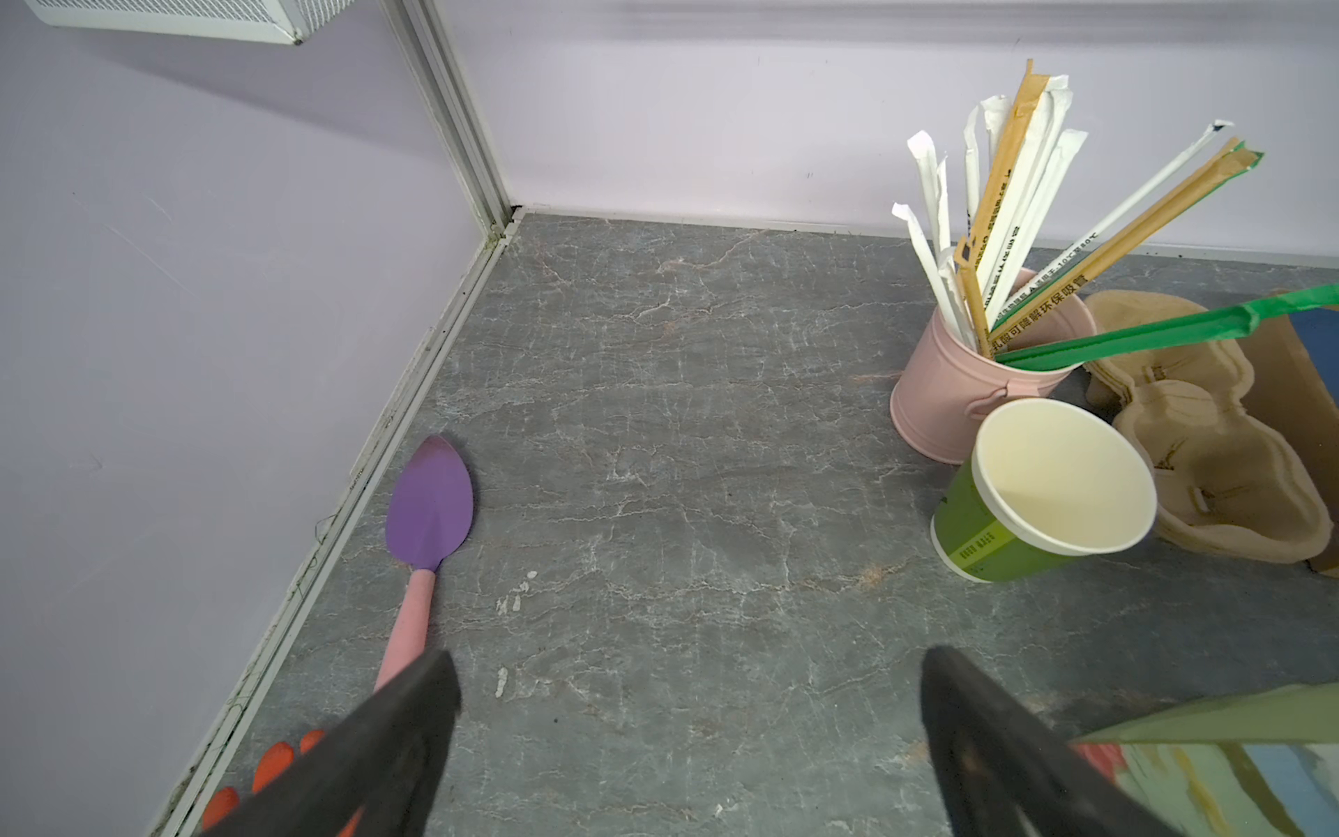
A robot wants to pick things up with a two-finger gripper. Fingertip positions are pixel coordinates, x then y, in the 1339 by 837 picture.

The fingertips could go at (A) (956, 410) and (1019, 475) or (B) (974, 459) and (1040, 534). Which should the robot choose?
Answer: A

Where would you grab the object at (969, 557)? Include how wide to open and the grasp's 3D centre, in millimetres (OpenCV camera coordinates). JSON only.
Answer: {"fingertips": [[941, 479], [1106, 575]], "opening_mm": 90, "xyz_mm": [198, 61, 273]}

